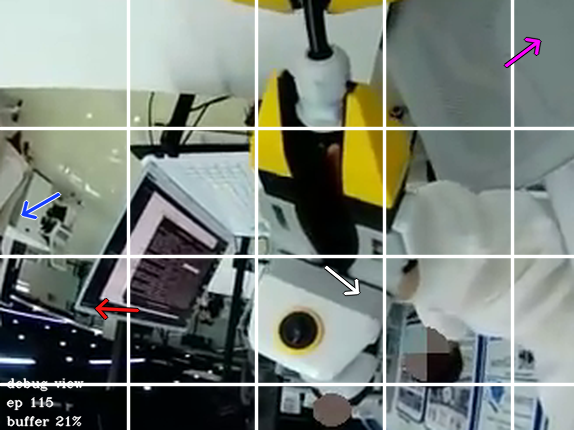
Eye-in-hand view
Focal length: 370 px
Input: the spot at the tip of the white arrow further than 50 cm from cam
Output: no
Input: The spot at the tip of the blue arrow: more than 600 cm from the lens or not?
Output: no
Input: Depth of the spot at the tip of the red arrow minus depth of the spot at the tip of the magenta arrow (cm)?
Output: 27.9
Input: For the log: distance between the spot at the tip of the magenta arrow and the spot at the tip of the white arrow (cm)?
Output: 23.5
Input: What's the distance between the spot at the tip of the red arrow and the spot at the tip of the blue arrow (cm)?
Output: 368.0
